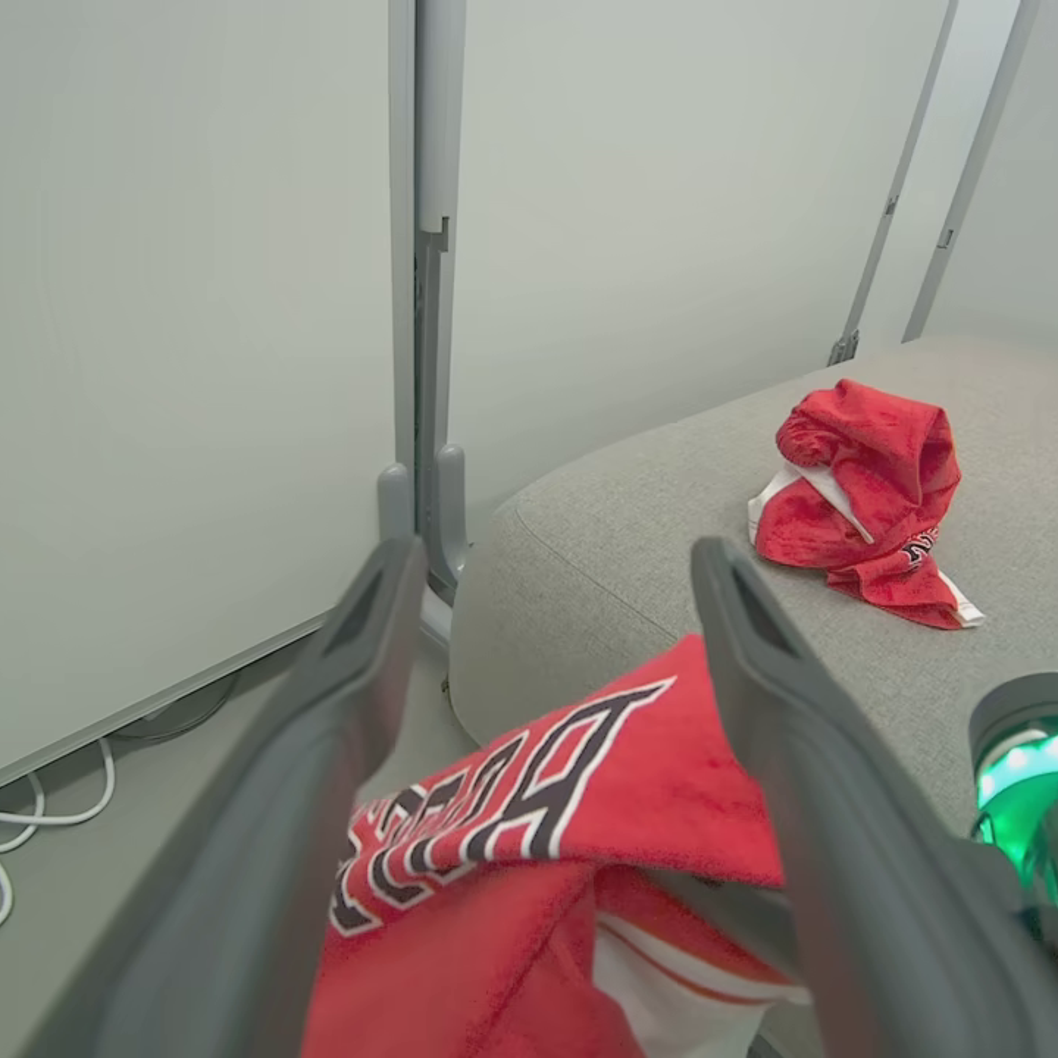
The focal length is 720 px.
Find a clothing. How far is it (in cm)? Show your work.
Position in the image: (848, 512)
Opposite edges: (852, 595), (926, 405)
Span in pixels = √((926 − 852)² + (595 − 405)²) = 204 px
Actual span ≈ 13.1 cm
Distance = focal length × actual span ÷ span in pixels = 720 × 13.1 ÷ 204 = 46.2 cm
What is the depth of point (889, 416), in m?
0.454
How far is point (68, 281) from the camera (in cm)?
48.8
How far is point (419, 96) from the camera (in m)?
0.630
